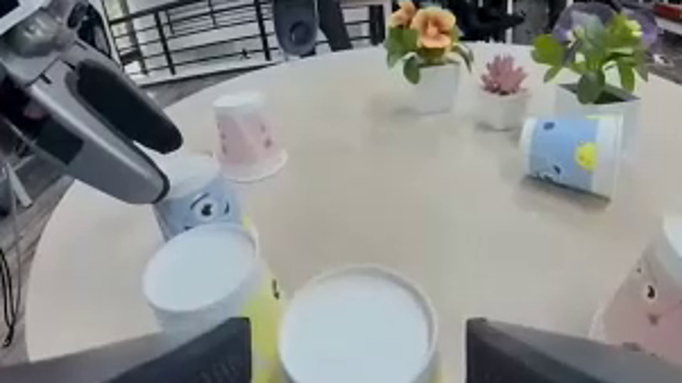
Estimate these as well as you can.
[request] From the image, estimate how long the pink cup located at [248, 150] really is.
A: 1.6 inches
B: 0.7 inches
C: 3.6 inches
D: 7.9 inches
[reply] C: 3.6 inches
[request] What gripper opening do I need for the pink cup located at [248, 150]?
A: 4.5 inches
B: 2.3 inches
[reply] B: 2.3 inches
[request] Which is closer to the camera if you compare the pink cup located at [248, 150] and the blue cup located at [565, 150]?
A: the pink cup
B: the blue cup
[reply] B: the blue cup
